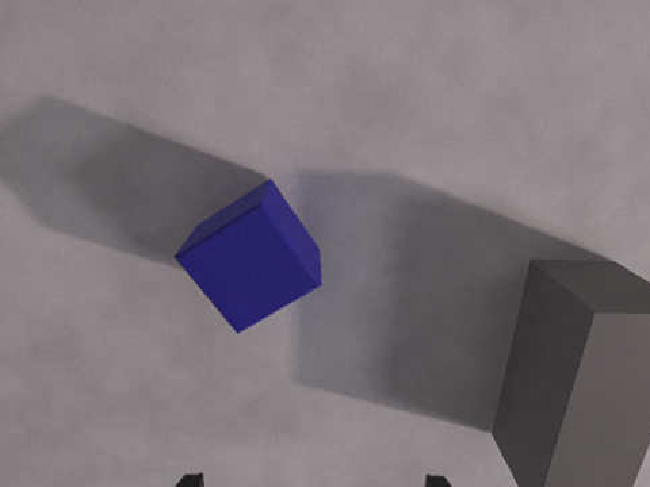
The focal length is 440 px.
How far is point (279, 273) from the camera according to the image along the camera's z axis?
186 millimetres

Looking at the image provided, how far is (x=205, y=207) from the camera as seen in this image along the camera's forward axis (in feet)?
0.72

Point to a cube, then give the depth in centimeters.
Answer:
[252,257], 18.3 centimeters

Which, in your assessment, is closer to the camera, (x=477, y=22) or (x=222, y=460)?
(x=477, y=22)

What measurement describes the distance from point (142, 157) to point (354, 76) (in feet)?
0.35

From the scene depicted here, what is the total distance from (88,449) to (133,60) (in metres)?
0.23

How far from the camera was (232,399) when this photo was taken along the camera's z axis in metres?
0.26

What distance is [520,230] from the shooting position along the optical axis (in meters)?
0.23

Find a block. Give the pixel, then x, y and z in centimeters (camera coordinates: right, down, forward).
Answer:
(588, 374), at (11.5, 5.7, 19.5)

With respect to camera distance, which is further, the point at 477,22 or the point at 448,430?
the point at 448,430

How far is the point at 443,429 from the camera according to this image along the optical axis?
0.906 ft

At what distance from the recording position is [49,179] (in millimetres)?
212

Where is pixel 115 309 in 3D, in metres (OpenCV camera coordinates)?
(-0.113, 0.035, 0.238)

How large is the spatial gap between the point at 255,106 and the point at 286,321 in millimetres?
114

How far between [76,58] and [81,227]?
0.260 ft

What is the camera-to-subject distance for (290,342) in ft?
0.82

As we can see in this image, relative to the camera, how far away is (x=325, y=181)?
21.8 centimetres

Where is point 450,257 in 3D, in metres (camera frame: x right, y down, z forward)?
(0.066, 0.007, 0.234)

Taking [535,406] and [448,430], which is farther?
[448,430]
